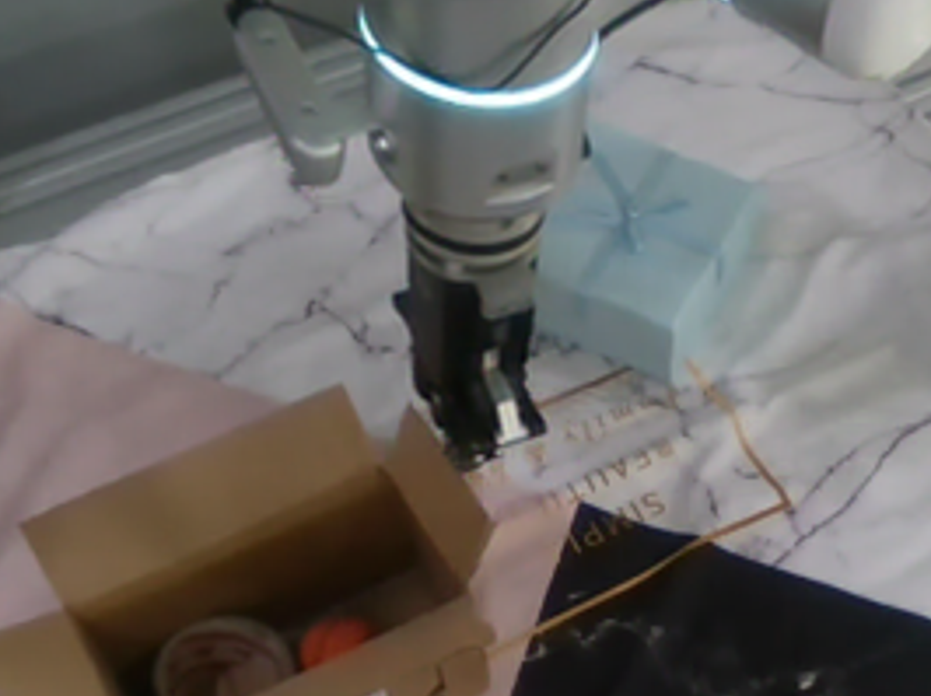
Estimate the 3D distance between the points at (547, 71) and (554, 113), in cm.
2.9
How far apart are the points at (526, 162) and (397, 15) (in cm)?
8.7
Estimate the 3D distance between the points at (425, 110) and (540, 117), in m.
0.05
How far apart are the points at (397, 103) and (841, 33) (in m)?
0.19
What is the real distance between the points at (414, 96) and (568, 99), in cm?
6.5
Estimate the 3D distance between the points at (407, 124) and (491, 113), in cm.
4.1
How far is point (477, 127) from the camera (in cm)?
67.9
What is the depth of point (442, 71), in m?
0.65
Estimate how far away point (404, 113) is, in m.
0.68
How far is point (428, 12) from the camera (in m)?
0.63
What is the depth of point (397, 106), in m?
0.68
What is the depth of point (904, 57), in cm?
67.1
